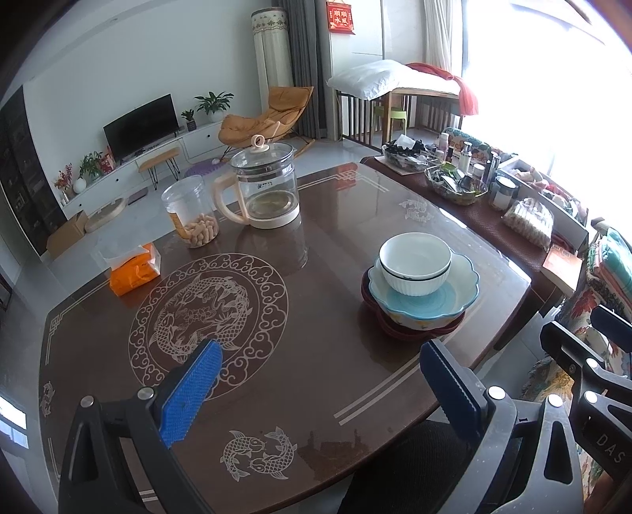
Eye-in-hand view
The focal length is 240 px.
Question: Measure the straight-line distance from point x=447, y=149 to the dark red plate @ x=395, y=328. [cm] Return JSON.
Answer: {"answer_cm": 100.1}

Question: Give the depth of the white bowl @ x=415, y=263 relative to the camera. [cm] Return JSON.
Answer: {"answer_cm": 36.0}

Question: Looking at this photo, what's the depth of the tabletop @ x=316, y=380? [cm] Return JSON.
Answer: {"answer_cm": 34.3}

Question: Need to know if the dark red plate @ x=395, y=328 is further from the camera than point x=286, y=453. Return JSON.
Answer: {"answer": true}

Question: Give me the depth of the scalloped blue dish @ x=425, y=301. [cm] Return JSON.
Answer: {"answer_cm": 35.2}

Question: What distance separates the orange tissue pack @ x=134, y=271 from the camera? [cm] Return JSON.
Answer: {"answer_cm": 46.8}

